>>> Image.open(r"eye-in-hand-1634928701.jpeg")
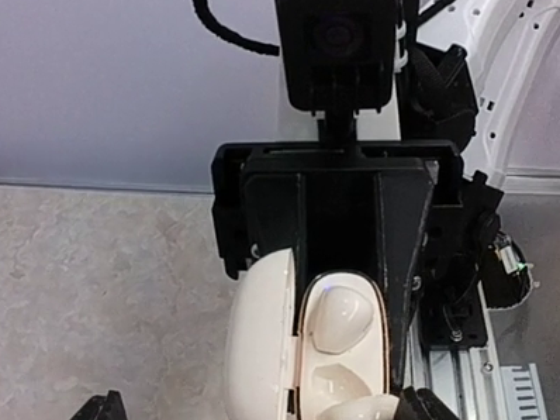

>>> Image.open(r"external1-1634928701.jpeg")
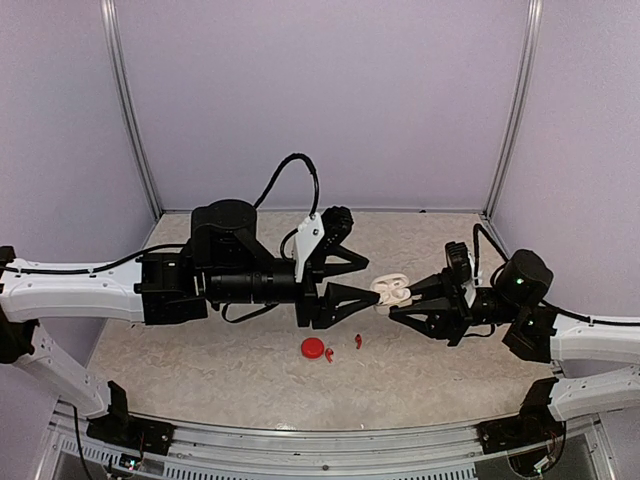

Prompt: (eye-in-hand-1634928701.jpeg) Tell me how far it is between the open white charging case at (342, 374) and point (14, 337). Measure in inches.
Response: approximately 19.3 in

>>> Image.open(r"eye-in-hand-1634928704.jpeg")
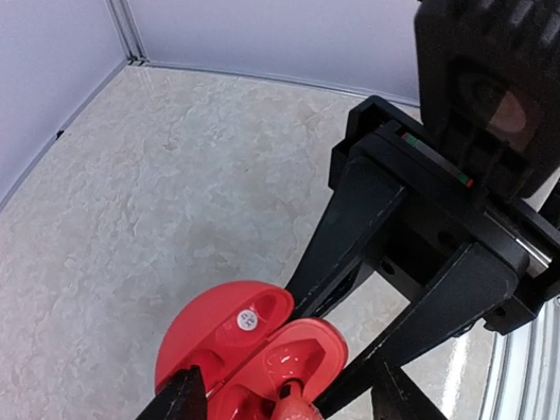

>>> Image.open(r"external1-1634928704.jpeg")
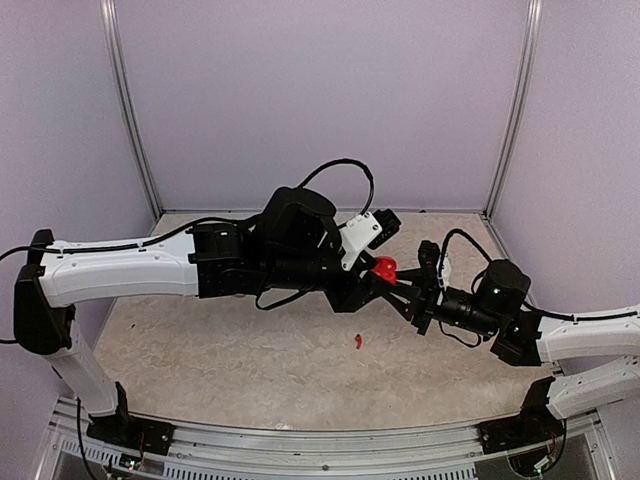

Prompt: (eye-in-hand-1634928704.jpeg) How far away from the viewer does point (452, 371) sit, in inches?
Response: approximately 12.4 in

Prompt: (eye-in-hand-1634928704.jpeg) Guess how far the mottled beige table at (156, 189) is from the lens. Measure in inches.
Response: approximately 19.0 in

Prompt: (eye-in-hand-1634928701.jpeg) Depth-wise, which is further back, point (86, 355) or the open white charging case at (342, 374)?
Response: point (86, 355)

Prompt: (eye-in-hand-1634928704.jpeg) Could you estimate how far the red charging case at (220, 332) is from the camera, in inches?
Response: approximately 3.6 in

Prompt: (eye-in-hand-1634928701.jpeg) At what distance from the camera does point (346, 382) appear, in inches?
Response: approximately 4.6 in

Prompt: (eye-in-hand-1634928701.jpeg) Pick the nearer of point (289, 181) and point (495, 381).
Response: point (289, 181)

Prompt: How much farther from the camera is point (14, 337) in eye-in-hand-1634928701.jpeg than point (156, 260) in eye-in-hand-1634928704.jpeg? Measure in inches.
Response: 2.6 in

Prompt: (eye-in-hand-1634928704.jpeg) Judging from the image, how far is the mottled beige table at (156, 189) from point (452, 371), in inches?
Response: approximately 16.3 in

